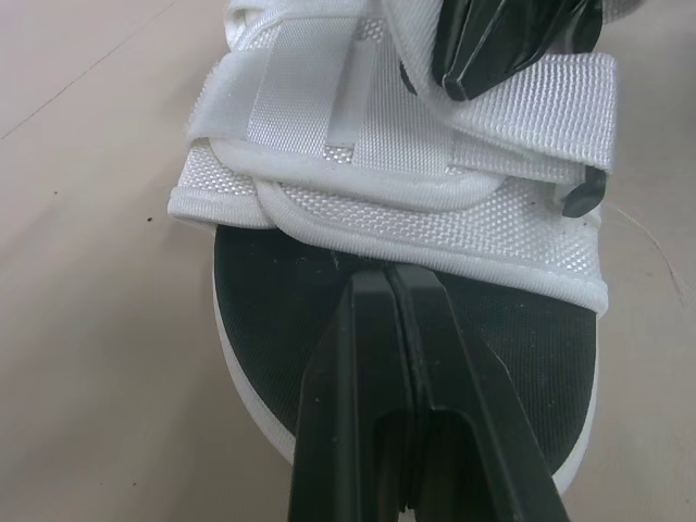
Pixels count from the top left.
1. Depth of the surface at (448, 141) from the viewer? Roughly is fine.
About 10 centimetres.
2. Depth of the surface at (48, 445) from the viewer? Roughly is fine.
About 11 centimetres.
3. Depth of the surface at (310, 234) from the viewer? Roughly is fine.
About 11 centimetres.
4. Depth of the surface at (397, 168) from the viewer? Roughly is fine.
About 10 centimetres.
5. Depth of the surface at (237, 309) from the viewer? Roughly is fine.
About 10 centimetres.
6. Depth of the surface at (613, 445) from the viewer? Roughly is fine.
About 9 centimetres.
